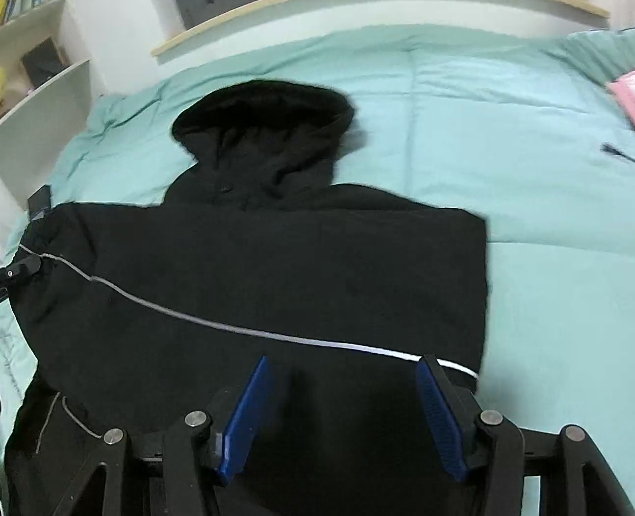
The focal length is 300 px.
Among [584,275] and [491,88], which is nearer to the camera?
[584,275]

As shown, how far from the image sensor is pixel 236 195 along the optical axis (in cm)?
32.9

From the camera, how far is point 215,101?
0.394 metres

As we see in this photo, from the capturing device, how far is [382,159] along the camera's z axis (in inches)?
12.86

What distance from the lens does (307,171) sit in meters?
0.334

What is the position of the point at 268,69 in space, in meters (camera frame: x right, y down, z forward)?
(-0.136, -0.493, 0.665)

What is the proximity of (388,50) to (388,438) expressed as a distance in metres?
0.760

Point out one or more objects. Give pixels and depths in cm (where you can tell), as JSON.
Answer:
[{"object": "black hooded jacket", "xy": [297, 260]}, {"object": "teal duvet", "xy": [567, 275], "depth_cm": 18.0}]

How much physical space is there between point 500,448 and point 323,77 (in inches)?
25.86

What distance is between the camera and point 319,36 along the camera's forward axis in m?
0.672

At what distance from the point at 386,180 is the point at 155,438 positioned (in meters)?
0.294

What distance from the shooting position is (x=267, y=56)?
0.682 m

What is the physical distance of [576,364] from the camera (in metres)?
0.137

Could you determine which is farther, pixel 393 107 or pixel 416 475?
pixel 393 107

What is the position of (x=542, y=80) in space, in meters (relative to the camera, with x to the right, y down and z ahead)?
(0.442, -0.380, 0.400)

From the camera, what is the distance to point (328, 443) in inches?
5.05

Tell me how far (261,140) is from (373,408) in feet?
1.208

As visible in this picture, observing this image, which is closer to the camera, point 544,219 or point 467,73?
point 544,219
